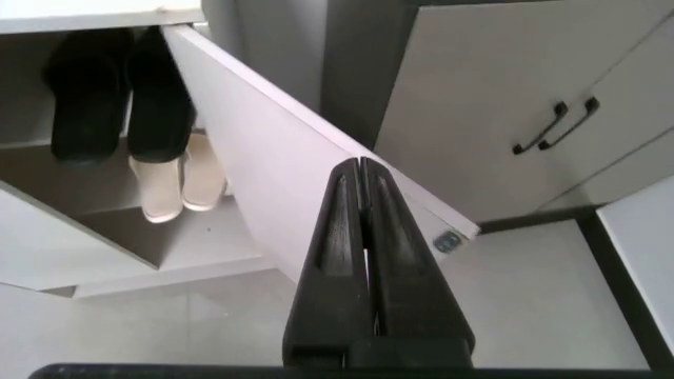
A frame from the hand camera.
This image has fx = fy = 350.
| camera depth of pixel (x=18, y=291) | 90.8 centimeters |
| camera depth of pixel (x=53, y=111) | 50.8 centimeters |
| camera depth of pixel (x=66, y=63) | 48.6 centimeters |
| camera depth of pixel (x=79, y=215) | 64.9 centimeters |
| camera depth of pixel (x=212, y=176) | 68.7 centimeters |
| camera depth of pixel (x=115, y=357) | 84.0 centimeters |
